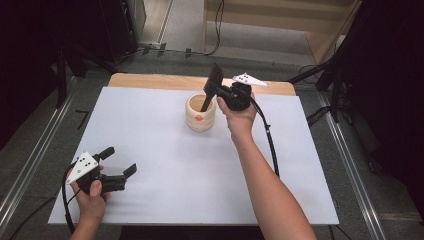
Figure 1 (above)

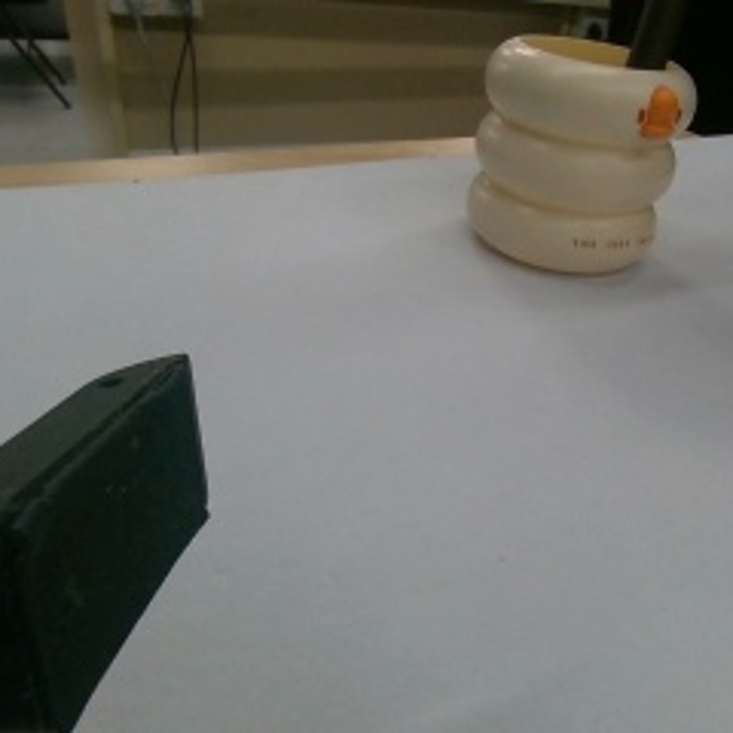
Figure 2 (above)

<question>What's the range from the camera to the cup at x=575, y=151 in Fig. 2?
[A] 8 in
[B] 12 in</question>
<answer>B</answer>
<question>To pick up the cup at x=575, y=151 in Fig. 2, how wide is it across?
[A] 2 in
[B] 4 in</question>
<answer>B</answer>
